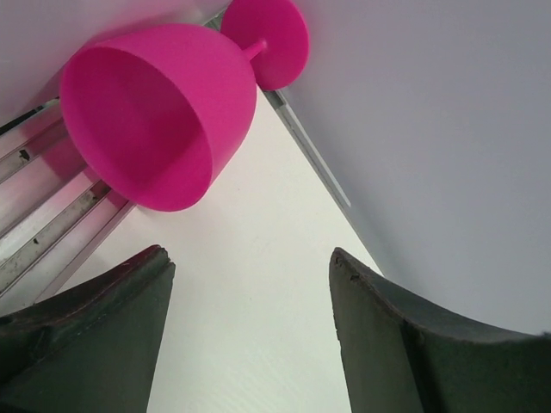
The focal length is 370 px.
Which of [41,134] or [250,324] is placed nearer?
[41,134]

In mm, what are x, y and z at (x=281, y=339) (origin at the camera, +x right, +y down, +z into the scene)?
(4, 98, 273)

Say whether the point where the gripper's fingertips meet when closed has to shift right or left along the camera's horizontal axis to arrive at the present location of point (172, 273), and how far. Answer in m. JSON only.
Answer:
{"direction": "left", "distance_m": 0.031}

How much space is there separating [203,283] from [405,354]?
7.05 inches

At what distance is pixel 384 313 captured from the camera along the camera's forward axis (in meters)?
0.082

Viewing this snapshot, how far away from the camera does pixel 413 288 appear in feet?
1.454

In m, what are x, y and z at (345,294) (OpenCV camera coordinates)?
(0.022, 0.028, 0.118)

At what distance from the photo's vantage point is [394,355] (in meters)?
0.074

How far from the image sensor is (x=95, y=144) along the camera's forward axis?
0.614 feet

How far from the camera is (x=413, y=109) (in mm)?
303

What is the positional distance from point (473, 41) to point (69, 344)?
0.289m

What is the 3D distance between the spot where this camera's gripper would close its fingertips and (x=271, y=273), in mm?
136

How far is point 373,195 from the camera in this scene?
1.240 ft

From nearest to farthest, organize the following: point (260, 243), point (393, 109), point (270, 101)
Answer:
point (260, 243) < point (393, 109) < point (270, 101)

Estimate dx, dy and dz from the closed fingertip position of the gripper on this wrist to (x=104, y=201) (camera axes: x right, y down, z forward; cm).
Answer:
(-8.3, -2.1, 5.2)

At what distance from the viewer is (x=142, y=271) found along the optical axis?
0.371 ft

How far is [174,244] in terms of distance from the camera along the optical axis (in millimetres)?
222

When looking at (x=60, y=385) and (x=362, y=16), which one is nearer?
(x=60, y=385)

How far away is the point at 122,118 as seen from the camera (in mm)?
202

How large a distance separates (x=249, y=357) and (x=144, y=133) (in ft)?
0.519

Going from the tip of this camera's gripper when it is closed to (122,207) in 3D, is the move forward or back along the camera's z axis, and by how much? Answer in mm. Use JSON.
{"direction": "forward", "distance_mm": 58}

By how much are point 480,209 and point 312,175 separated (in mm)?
153

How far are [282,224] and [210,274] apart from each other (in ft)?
0.278

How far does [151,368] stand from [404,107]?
27.0cm

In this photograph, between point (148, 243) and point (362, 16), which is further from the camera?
point (362, 16)

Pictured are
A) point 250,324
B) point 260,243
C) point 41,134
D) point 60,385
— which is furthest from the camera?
point 260,243

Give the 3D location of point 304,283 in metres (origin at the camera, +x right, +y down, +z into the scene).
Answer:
(0.023, 0.063, 0.307)
